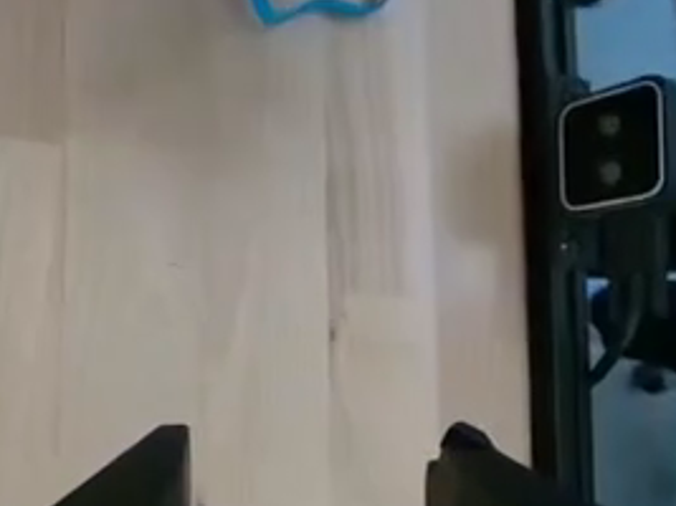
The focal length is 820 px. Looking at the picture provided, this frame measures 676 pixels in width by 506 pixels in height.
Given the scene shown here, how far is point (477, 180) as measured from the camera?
1.099 feet

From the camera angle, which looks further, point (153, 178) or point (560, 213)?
point (560, 213)

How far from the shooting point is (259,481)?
267mm

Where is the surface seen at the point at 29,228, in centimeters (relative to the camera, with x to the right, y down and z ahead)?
(-9.3, -0.8, 23.8)

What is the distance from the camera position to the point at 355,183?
30.4 cm

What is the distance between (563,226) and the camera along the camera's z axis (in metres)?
0.35

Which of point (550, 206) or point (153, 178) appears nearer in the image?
point (153, 178)

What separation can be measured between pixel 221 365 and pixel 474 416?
0.354ft

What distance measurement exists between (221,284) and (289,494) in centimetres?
7.5

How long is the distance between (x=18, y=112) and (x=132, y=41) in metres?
0.05

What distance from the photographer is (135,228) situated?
25.6 centimetres

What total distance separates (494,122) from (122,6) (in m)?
0.16

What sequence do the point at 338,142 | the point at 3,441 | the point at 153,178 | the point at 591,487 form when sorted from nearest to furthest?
1. the point at 3,441
2. the point at 153,178
3. the point at 338,142
4. the point at 591,487

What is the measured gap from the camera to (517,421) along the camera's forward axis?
331 mm

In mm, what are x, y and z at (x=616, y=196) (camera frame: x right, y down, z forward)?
(106, -21, 338)

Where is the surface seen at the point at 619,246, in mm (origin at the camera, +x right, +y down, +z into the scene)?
(111, -2, 348)

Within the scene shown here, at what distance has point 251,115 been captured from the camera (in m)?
0.28

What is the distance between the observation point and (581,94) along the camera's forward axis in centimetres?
36.5

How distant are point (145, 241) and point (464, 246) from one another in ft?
0.43

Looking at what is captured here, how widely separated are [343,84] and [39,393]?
0.508 ft

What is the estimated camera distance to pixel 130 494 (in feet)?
0.26

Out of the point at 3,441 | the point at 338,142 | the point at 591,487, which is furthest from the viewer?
the point at 591,487

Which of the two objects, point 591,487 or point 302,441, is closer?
point 302,441
